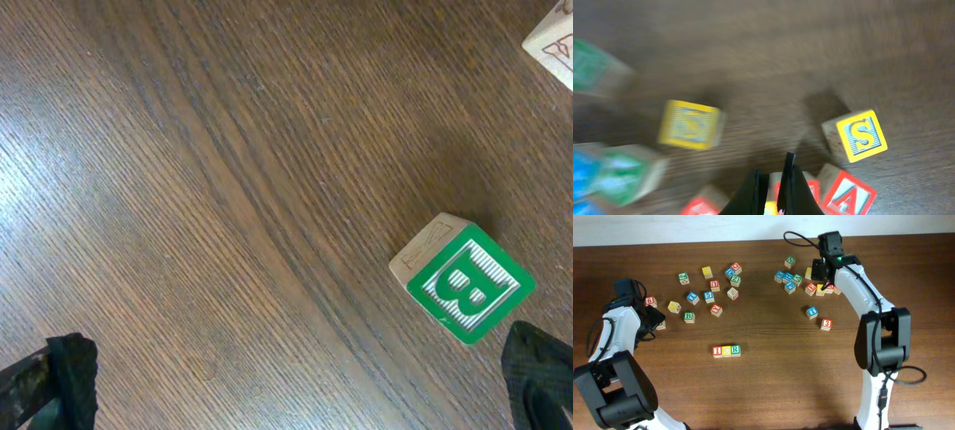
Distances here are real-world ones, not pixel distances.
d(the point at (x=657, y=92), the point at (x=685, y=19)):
70 millimeters.
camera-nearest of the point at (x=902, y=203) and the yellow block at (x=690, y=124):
The yellow block at (x=690, y=124).
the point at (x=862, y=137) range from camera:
138 millimeters.
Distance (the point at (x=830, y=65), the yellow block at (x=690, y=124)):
128 millimeters.
